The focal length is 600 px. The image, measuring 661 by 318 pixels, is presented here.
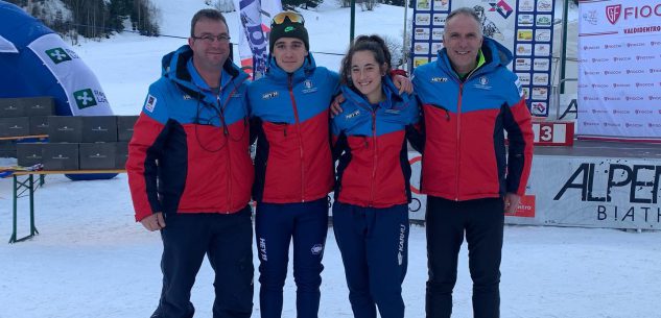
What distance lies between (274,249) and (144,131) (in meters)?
0.85

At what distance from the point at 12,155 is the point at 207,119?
9.28 m

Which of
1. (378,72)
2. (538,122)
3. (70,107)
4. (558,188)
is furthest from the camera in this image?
(70,107)

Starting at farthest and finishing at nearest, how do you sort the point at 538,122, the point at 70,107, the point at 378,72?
1. the point at 70,107
2. the point at 538,122
3. the point at 378,72

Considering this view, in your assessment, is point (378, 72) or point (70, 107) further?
point (70, 107)

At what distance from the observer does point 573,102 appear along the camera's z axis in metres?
10.3

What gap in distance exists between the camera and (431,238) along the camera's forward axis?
3.02 m

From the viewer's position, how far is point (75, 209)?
748 centimetres

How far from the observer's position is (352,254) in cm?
294

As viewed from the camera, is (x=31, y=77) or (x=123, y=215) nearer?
(x=123, y=215)

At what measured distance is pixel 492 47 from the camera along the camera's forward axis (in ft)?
9.80

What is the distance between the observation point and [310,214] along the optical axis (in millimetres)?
2969

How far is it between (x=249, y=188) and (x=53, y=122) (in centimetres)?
387

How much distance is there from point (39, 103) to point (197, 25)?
7706 mm

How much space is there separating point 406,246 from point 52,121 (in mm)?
4489

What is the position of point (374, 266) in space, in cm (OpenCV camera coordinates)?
(21, 52, 288)

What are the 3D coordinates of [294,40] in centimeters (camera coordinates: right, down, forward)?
(-17, -57, 288)

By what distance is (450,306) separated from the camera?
306 cm

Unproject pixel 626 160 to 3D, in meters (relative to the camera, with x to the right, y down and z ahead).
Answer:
(2.92, 0.01, 5.91)

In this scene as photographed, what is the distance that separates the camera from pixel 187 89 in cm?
287

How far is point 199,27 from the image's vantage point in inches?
114

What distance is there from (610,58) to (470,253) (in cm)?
651

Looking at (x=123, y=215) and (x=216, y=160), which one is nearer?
(x=216, y=160)
